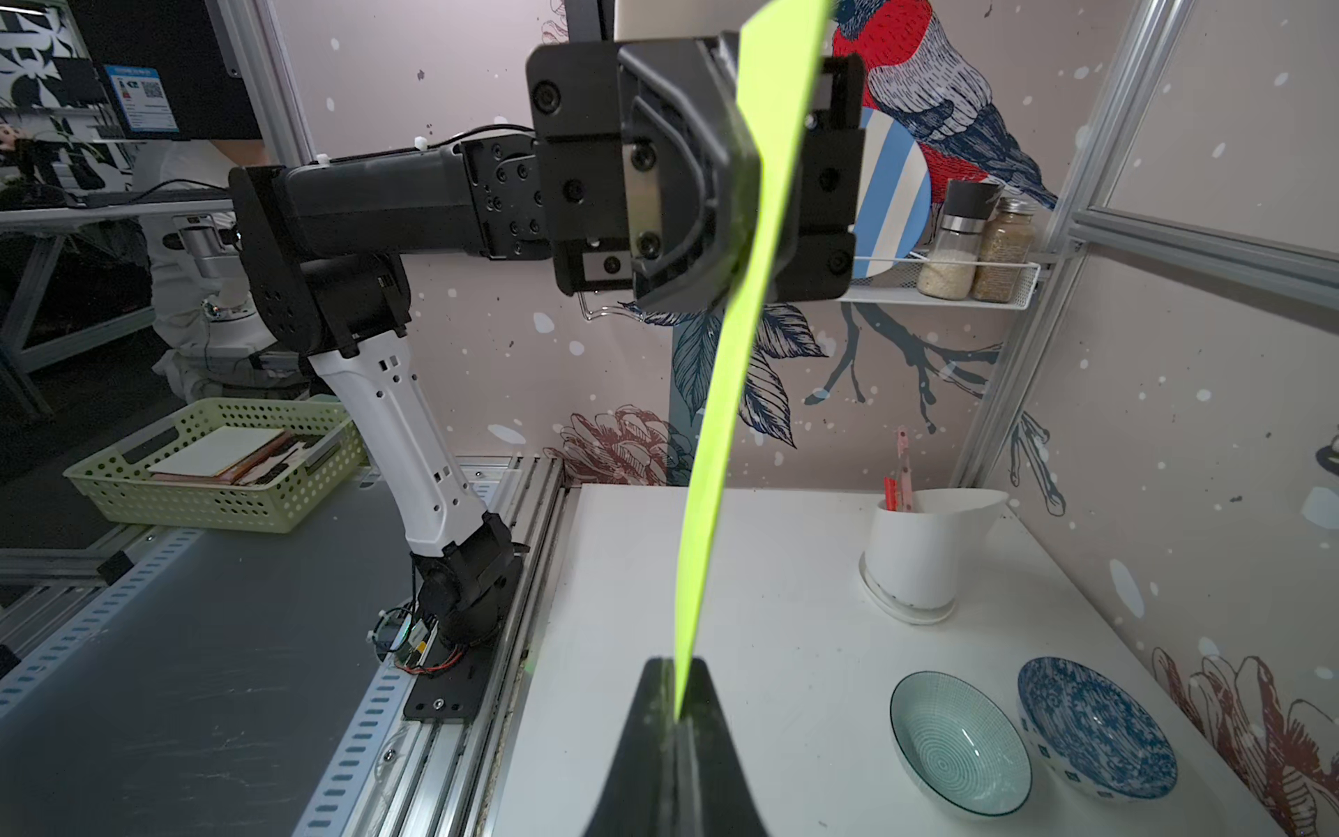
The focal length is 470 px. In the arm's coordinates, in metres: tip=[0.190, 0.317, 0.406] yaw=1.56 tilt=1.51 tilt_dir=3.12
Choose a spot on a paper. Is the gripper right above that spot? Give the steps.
Paper: at (769, 117)
Where the gripper would land: (674, 681)
Error right in the picture ≈ 0.006 m
Error up in the picture ≈ 0.025 m
Picture right, in the arm's axes = (cos(yaw), sin(yaw)) = (cos(1.56), sin(1.56)) = (0.011, 1.000)
Picture up, in the arm's axes = (-sin(yaw), cos(yaw)) = (-1.000, 0.011)
Move = error right * picture right + error up * picture up = 0.006 * (0.011, 1.000) + 0.025 * (-1.000, 0.011) = (-0.025, 0.006) m
New position = tip + move = (0.190, 0.317) + (-0.025, 0.006) = (0.165, 0.323) m
Distance to move = sqrt((-0.025)^2 + 0.006^2) = 0.026 m
Lined up (within 0.02 m)? 0.026 >= 0.02, so no
